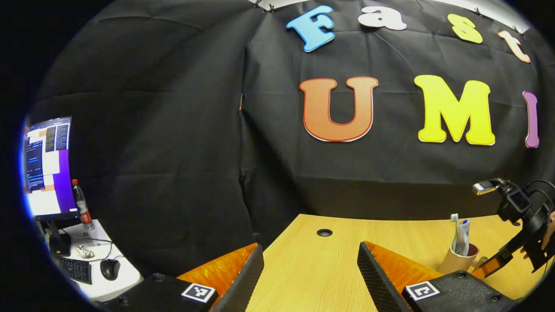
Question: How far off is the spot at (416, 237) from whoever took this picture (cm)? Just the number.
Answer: 44.0

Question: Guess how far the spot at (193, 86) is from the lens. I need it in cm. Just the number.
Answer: 68.3

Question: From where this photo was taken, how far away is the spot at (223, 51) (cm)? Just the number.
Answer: 74.2

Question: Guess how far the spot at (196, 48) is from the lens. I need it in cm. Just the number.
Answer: 66.6

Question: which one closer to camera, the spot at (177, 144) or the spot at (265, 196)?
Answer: spot at (177, 144)

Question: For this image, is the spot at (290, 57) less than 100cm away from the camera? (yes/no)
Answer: yes

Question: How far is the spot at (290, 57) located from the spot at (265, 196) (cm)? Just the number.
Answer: 71.8

